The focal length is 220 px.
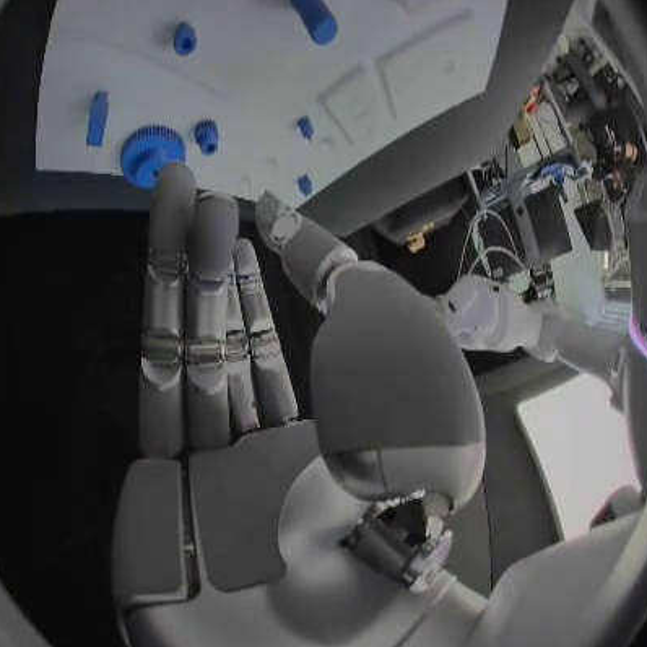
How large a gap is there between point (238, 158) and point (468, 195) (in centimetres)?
141.3

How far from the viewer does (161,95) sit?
3.65 inches

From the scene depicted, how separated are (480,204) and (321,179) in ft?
3.680

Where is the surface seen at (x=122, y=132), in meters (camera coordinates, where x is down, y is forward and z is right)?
(-0.117, 0.096, -0.155)

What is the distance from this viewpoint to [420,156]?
37.7 cm

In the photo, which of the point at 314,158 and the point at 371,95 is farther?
the point at 314,158

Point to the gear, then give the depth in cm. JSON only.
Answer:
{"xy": [153, 155], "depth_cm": 12.2}

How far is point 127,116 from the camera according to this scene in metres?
0.088

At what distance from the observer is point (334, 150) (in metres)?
0.264

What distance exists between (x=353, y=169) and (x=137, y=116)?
1.103ft

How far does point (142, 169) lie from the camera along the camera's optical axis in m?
0.122

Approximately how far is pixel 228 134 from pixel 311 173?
0.157 m

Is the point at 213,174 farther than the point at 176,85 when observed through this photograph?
Yes

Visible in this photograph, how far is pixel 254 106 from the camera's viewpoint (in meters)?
0.148

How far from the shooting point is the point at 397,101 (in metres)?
0.202

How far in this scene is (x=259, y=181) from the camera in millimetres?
262

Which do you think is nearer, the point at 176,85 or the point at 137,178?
the point at 176,85

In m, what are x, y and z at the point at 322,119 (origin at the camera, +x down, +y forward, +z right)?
(-0.179, 0.199, 0.003)
